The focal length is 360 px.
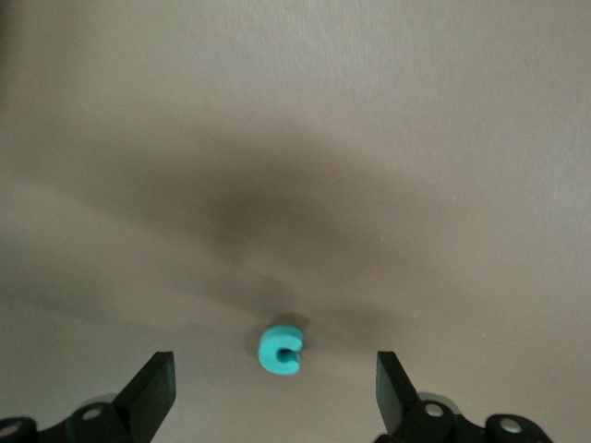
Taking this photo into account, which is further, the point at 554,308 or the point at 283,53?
the point at 554,308

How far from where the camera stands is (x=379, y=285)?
0.178 metres

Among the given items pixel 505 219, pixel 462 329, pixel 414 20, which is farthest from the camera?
pixel 462 329

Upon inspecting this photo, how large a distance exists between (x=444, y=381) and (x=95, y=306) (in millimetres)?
191

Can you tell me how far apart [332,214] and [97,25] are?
121mm

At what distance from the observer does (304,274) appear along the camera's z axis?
175 millimetres

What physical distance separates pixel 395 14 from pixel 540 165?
93 millimetres

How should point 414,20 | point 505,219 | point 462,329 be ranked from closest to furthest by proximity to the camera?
1. point 414,20
2. point 505,219
3. point 462,329

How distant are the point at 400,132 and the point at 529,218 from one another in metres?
0.077

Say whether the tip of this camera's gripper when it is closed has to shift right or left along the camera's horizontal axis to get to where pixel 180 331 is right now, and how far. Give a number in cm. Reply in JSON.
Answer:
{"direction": "left", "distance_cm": 5.0}

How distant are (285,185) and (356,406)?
13.5 centimetres

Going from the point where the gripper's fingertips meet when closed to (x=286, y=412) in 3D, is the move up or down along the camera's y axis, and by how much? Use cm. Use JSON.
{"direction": "down", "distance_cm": 4.4}

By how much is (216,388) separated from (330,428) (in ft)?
0.235

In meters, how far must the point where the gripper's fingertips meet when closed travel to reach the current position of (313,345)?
0.031

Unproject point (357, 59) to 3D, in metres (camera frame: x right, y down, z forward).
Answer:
(0.024, -0.067, 0.143)

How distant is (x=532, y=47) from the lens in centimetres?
14.4

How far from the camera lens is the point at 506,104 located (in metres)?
0.151

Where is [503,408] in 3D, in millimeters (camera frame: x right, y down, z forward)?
(121, 108, 209)

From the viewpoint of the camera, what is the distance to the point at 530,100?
15.1 cm

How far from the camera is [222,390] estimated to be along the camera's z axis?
0.645 ft

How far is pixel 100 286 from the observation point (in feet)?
0.564

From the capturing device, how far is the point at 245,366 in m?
0.192

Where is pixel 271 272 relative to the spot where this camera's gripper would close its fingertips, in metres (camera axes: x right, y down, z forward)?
(-0.002, -0.039, 0.009)

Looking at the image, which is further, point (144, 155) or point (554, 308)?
point (554, 308)

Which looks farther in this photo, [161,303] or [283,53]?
[161,303]

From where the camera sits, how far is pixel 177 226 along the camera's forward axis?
0.537 feet

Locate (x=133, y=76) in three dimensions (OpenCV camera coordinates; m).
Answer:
(-0.066, -0.060, 0.142)
